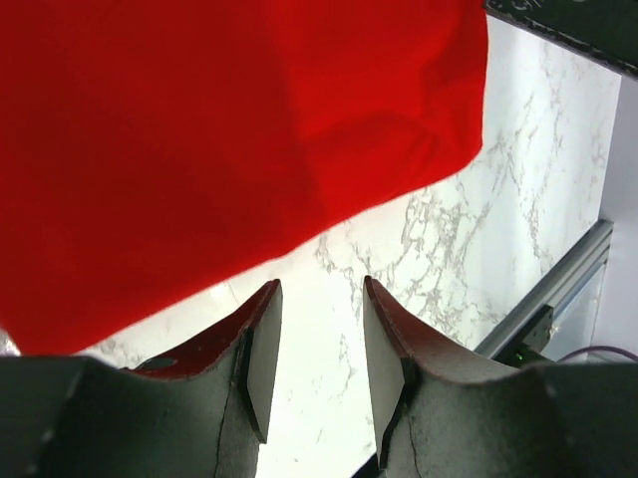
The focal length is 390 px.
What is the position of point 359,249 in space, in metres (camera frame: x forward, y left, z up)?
(0.255, -0.023, -0.006)

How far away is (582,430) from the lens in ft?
0.099

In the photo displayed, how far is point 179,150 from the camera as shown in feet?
0.503

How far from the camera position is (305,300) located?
0.238 m

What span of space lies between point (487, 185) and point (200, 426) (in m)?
0.327

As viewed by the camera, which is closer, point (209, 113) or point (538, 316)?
point (209, 113)

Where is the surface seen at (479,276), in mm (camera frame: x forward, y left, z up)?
(375, -149, -34)

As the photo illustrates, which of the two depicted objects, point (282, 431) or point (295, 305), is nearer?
point (295, 305)

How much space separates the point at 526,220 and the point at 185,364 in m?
0.409

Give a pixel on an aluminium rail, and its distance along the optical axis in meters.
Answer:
[558,289], 0.527 meters

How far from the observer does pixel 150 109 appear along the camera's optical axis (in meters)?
0.142

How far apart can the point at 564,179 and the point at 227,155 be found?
0.412 m

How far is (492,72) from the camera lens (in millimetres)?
290

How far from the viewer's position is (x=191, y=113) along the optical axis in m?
0.152

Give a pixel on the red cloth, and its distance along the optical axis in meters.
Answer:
[199, 149], 0.158 meters

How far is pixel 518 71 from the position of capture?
0.312m

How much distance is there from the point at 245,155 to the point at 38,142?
74mm

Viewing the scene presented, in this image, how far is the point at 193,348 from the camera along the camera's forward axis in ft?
0.277

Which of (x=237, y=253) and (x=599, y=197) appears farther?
(x=599, y=197)
